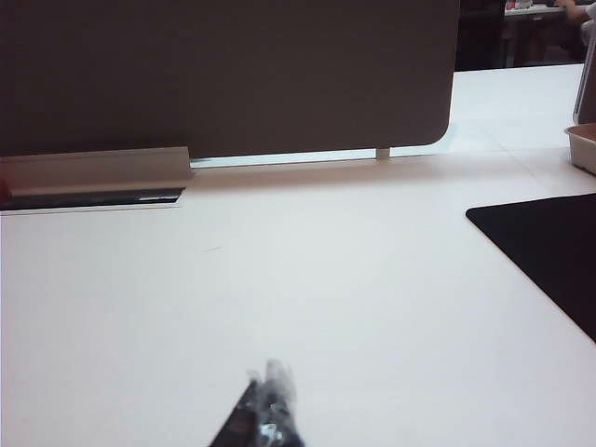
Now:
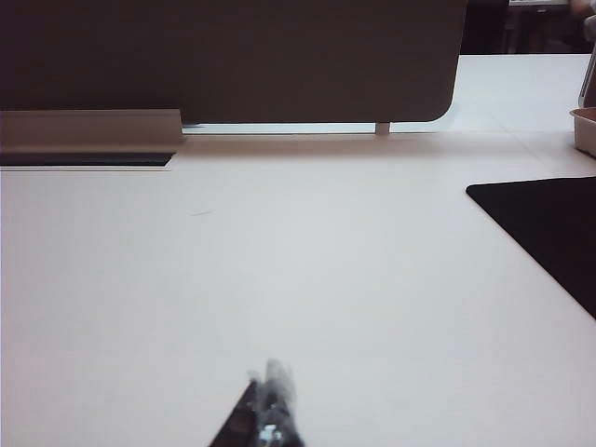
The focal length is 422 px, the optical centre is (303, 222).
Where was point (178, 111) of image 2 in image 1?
[186, 148]
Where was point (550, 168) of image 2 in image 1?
[549, 186]
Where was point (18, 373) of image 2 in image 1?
[47, 417]
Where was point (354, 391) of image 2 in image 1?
[363, 424]
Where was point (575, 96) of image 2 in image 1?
[569, 113]
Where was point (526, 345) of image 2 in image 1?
[527, 371]
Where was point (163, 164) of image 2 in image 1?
[173, 200]
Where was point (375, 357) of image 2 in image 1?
[383, 388]
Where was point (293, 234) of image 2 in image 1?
[300, 266]
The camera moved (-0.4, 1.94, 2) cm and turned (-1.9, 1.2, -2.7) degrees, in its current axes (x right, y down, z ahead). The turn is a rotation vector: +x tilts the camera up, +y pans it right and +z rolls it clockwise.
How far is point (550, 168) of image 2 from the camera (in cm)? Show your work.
In image 1: (549, 186)
Lens distortion: small
Corrected for the turn = (549, 186) rotated by (1.9, -1.2, 2.7) degrees = (540, 184)
Parallax in y = 184 − 168 = 16 px
Pixels from centre = 184 − 222 = -38 px
Depth = (focal length × move down − pixels from centre × move ahead) / parallax = (422 × 1.94 − (-38) × 2) / 16 = (818.68 − (-76)) / 16 = 894.68 / 16 = 55.9 cm
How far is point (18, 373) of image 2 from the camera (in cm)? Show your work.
In image 1: (47, 417)
Lens distortion: small
Corrected for the turn = (47, 417) rotated by (1.9, -1.2, 2.7) degrees = (30, 390)
Parallax in y = 390 − 373 = 17 px
Pixels from centre = 390 − 222 = 168 px
Depth = (focal length × move down − pixels from centre × move ahead) / parallax = (422 × 1.94 − 168 × 2) / 17 = (818.68 − 336) / 17 = 482.68 / 17 = 28.4 cm
